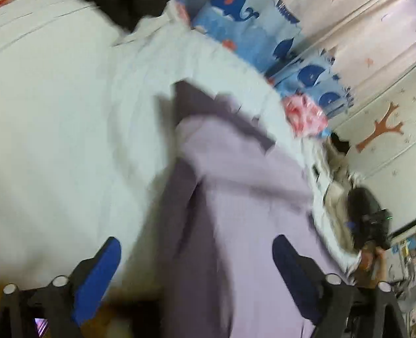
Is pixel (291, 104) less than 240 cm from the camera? yes
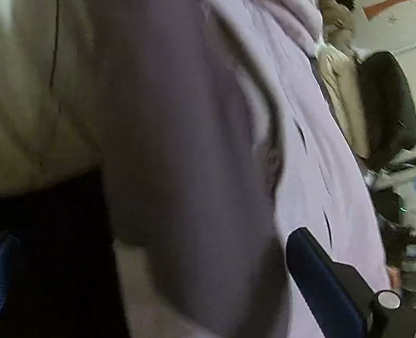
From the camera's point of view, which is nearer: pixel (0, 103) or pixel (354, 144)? pixel (0, 103)
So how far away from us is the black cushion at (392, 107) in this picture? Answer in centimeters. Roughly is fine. 77 cm
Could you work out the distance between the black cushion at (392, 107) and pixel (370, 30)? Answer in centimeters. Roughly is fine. 120 cm
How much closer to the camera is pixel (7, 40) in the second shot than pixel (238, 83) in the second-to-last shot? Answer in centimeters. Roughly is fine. 80 cm
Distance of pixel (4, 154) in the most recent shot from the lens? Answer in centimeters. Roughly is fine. 14 cm
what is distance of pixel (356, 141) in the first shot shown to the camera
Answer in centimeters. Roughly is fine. 164 cm
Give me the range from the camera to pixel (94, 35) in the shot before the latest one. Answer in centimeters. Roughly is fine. 30 cm
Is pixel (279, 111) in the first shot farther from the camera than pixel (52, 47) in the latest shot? yes
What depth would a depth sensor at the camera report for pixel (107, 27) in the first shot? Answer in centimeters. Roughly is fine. 36 cm
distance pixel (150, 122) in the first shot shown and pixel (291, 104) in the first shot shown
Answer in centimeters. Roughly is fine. 98 cm
